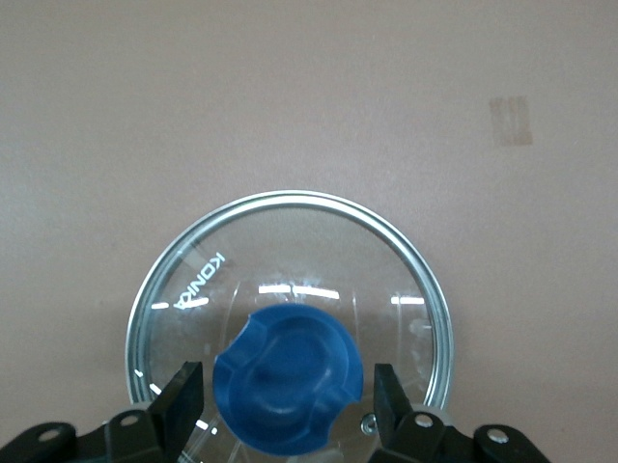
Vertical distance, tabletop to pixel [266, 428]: 0.05 m.
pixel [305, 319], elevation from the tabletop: 0.05 m.
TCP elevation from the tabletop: 0.04 m.
